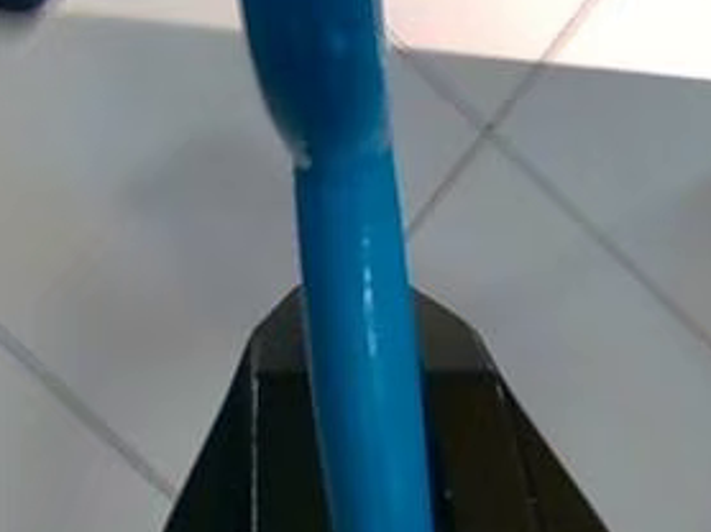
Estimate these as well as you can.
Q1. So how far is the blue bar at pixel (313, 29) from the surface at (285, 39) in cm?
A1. 0.2

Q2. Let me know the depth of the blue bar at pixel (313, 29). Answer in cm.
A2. 6.0

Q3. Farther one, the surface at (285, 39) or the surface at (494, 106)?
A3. surface at (494, 106)

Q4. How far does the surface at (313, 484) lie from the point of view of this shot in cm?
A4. 7.3

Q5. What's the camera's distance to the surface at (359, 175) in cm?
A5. 6.4

